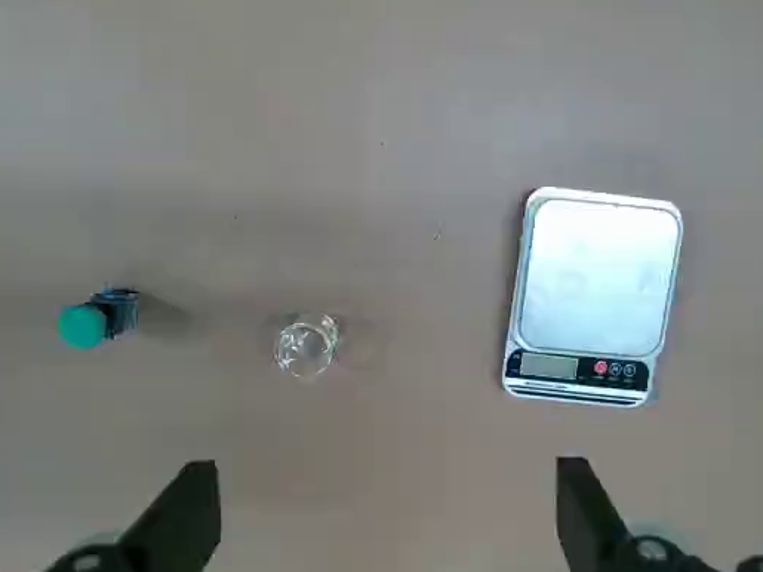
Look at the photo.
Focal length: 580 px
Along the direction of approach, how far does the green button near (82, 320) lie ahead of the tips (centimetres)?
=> Close to 31.9 centimetres.
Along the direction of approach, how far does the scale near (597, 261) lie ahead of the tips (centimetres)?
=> Close to 37.2 centimetres.
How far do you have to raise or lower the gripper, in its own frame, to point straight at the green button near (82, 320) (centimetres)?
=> The gripper should go 3.3 centimetres down.
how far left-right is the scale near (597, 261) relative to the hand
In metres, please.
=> 0.165 metres to the right.
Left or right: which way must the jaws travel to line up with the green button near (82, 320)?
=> left
